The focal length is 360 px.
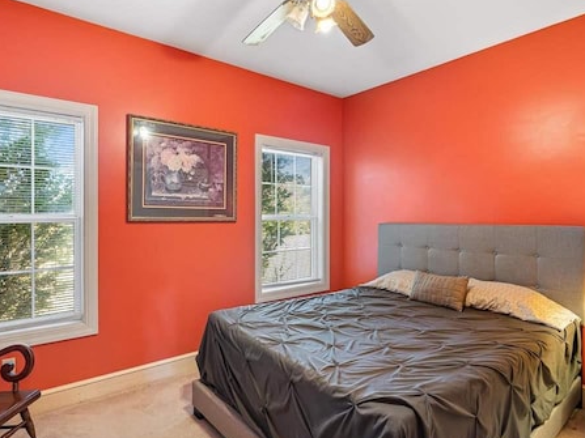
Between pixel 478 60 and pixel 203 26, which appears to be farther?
pixel 478 60

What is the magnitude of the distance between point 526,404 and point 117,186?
9.31 ft

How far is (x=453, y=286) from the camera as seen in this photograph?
282 centimetres

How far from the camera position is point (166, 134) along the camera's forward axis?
9.55 ft

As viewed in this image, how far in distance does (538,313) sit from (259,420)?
1.89 meters

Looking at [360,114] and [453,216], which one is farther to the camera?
[360,114]

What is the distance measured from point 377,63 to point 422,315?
2.24 meters

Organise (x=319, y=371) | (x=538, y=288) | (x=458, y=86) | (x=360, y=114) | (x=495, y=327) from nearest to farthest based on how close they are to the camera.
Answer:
(x=319, y=371), (x=495, y=327), (x=538, y=288), (x=458, y=86), (x=360, y=114)

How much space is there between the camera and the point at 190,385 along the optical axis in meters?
2.88

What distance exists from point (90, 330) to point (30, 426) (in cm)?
70

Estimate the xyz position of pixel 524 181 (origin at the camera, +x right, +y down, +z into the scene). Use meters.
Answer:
(1.81, -0.30, 2.97)

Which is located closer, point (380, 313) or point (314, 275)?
point (380, 313)

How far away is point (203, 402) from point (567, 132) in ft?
10.3

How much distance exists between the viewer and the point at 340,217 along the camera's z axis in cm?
435

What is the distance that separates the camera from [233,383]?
81.2 inches

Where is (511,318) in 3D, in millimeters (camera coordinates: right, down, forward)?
(1438, 656, 2517)

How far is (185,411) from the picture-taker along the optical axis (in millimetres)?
2470

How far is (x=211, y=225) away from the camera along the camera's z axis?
3.23m

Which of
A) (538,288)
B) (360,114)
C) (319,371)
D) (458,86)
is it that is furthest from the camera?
(360,114)

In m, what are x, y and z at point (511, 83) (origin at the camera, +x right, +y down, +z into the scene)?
(1.74, -1.09, 3.00)

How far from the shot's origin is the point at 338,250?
432 centimetres

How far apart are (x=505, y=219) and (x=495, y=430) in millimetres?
1953

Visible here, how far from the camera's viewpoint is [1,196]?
7.47 ft
